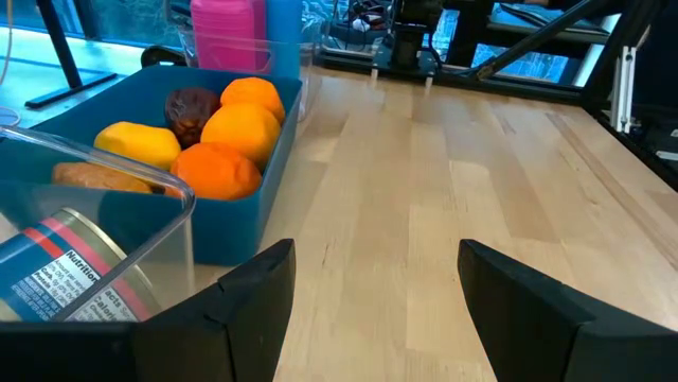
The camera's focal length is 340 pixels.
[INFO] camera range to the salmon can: 15.8 cm
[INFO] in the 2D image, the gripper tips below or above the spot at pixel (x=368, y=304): Above
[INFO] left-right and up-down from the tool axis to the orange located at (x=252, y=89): Left by 11.9 cm and up by 3.4 cm
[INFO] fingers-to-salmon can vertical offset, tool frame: Down by 2.5 cm
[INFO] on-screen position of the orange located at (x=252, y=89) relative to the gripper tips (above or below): Above
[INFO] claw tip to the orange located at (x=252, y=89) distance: 35.7 cm
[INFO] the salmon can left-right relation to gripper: Left
